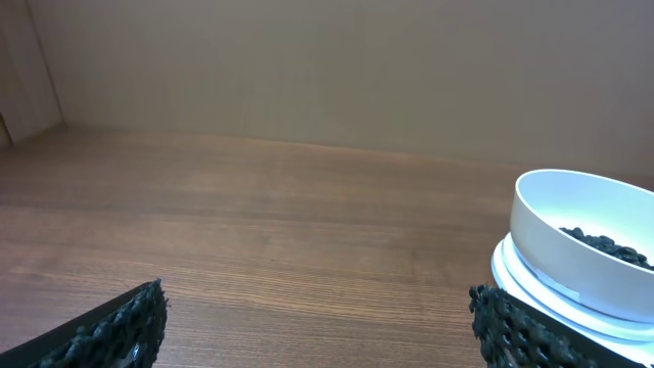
the spot at pixel [202, 214] depth estimate (mm) ... 404
the spot at pixel [213, 240] camera depth (mm) ... 363
the spot at pixel [157, 187] z-depth (mm) ... 445
the spot at pixel [213, 240] ↔ the spot at pixel [236, 278] distance (mm) ... 65
